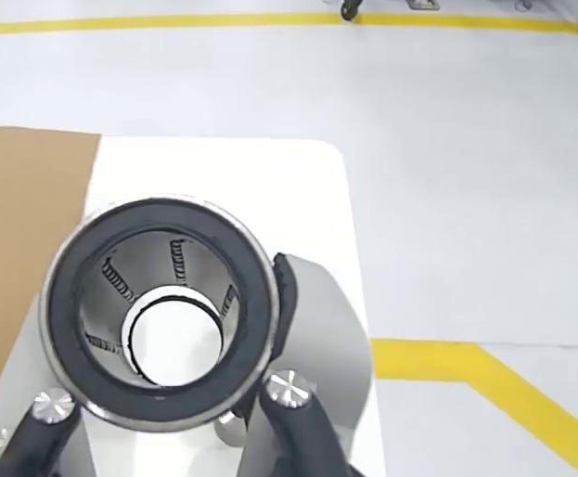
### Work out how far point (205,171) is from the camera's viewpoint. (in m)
Around 0.49 meters

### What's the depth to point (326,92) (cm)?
Around 165 centimeters

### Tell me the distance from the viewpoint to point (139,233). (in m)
Around 0.10 meters

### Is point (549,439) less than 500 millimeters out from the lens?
Nope

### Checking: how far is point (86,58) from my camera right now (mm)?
Around 1676 millimeters

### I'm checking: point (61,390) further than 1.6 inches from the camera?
Yep

